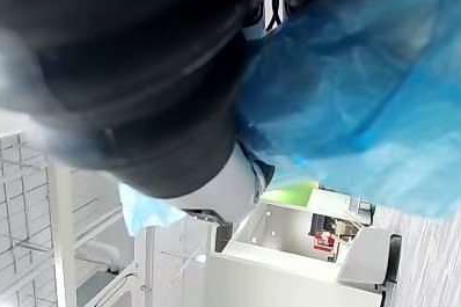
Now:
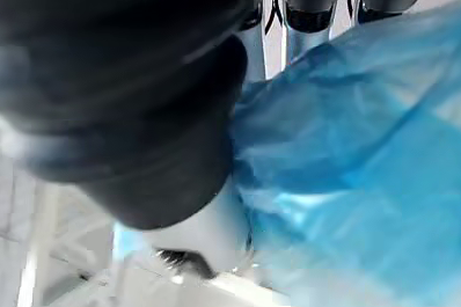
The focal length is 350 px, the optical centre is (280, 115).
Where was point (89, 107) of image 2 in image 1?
on the gripper
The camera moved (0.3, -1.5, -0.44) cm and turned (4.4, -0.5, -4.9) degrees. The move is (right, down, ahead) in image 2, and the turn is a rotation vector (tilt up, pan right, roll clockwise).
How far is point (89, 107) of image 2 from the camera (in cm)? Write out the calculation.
Same point in image 1: it moves with the camera, so can't triangulate
Depth ≈ 5.3 cm
